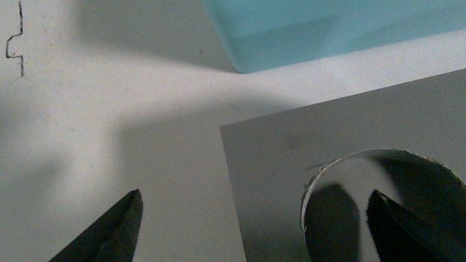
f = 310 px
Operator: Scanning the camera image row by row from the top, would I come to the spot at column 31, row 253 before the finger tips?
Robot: No
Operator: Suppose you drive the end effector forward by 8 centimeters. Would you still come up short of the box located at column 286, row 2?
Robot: No
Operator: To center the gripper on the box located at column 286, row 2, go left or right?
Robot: Right
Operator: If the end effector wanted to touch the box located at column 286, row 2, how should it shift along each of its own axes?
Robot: 1.8 centimeters right, 5.2 centimeters up, 5.8 centimeters forward
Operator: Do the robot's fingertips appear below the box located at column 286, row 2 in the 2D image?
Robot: Yes
